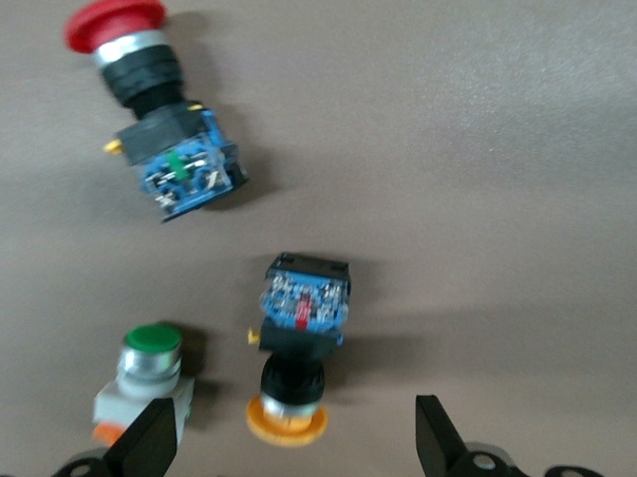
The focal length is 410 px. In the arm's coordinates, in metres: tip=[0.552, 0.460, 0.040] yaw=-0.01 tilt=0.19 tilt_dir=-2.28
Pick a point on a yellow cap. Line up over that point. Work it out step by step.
Yellow cap: pixel (283, 432)
Where the gripper would land: (301, 384)
Offset right in the picture ≈ -0.008 m
Offset up in the picture ≈ -0.023 m
Picture right, in the arm's axes = (cos(yaw), sin(yaw)) = (cos(-0.01), sin(-0.01)) = (1.000, -0.010)
Picture up, in the arm's axes = (-sin(yaw), cos(yaw)) = (0.010, 1.000)
Move = offset right × picture right + offset up × picture up = -0.008 × (1.000, -0.010) + (-0.023) × (0.010, 1.000) = (-0.008, -0.023) m
Goal = tip + move = (0.552, 0.460) + (-0.008, -0.023) = (0.544, 0.437) m
Length of the move = √((-0.008)² + (-0.023)²) = 0.024 m
Lined up before the move (within 0.02 m)? 0.024 ≥ 0.02, so no
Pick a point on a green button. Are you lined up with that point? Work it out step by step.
Green button: pixel (156, 338)
Where the gripper would land: (301, 384)
Offset right in the picture ≈ -0.071 m
Offset up in the picture ≈ 0.013 m
Picture right, in the arm's axes = (cos(yaw), sin(yaw)) = (cos(-0.01), sin(-0.01)) = (1.000, -0.010)
Picture up, in the arm's axes = (-sin(yaw), cos(yaw)) = (0.010, 1.000)
Move = offset right × picture right + offset up × picture up = -0.071 × (1.000, -0.010) + 0.013 × (0.010, 1.000) = (-0.071, 0.014) m
Goal = tip + move = (0.552, 0.460) + (-0.071, 0.014) = (0.481, 0.474) m
Length of the move = √((-0.071)² + 0.014²) = 0.072 m
Lined up (within 0.02 m)? 0.072 ≥ 0.02, so no
